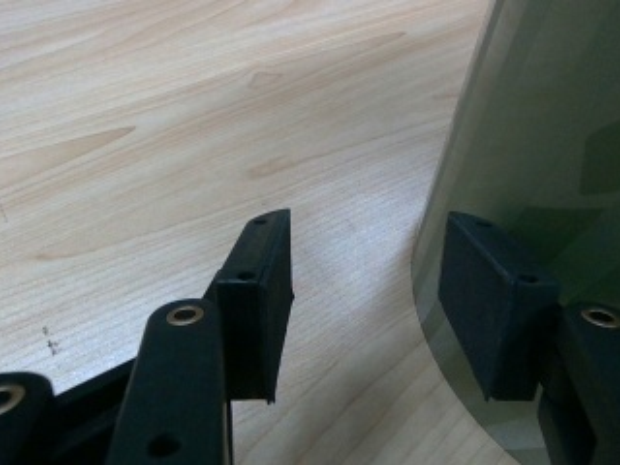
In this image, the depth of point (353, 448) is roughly 14 centimeters.
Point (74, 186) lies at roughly 19 centimeters from the camera.
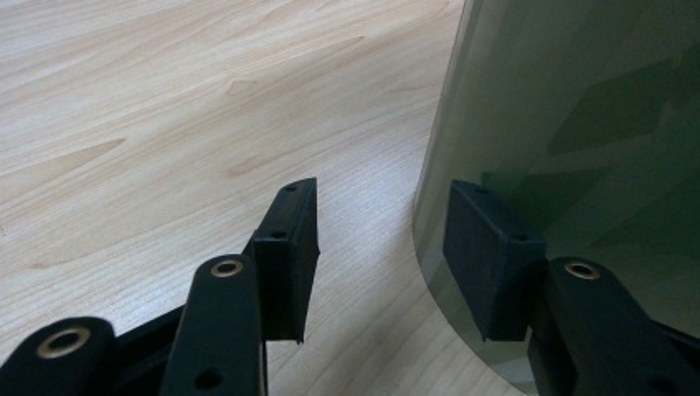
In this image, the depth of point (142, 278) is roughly 16 centimeters.
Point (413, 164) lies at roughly 20 centimeters from the camera.
